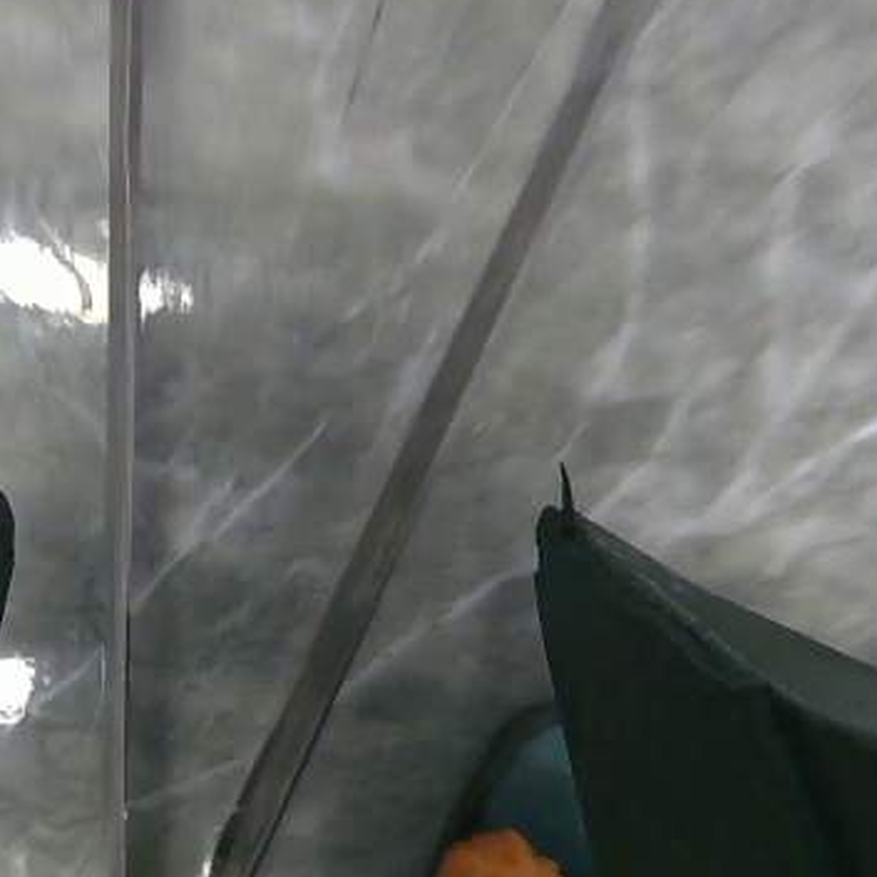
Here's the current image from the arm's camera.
How far would my fingertips travel in a straight line to get to the dark teal plate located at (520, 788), in millimeters?
77 mm.
